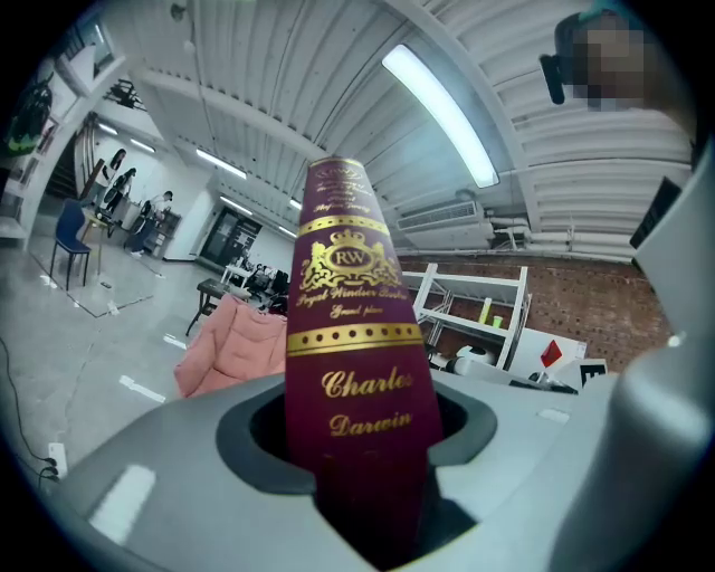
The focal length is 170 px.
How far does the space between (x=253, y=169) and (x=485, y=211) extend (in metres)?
4.435

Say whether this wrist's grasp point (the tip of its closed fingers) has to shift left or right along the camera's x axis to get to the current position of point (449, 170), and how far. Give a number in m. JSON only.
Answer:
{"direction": "right", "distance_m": 1.031}

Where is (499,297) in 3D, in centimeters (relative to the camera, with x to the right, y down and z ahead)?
(154.8, 12.1, 150.6)

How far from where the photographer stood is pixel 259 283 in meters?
5.219

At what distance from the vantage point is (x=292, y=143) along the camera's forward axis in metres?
1.747

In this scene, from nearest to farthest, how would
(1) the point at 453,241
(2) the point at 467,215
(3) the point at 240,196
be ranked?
(2) the point at 467,215 < (1) the point at 453,241 < (3) the point at 240,196

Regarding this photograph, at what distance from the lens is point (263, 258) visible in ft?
16.618

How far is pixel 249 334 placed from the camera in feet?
3.554

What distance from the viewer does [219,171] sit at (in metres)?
3.261

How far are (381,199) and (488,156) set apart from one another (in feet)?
5.912

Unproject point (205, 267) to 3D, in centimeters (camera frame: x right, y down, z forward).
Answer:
(-482.6, -60.7, 430.4)

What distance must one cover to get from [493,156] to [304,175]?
9.450 feet

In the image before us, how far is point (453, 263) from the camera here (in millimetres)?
2439

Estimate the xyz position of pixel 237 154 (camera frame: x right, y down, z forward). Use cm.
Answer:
(-246.6, -273.5, 252.5)

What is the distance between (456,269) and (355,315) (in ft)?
9.049

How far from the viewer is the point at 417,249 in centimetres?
300.9

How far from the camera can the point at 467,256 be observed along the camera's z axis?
7.414 feet

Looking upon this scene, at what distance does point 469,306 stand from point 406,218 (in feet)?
5.162

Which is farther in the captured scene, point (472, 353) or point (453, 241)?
point (453, 241)

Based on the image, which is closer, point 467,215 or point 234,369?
point 234,369

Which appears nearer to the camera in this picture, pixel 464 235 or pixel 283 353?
pixel 283 353

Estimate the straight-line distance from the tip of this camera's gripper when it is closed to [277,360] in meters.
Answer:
1.197

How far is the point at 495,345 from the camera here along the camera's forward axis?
1.506 meters

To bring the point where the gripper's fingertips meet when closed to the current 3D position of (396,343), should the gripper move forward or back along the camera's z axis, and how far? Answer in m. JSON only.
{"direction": "back", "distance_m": 0.052}

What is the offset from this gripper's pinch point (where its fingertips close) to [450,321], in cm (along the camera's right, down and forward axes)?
(88.5, 27.6, 135.9)

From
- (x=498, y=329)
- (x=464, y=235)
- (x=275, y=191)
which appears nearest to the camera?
(x=498, y=329)

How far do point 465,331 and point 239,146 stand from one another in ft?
15.854
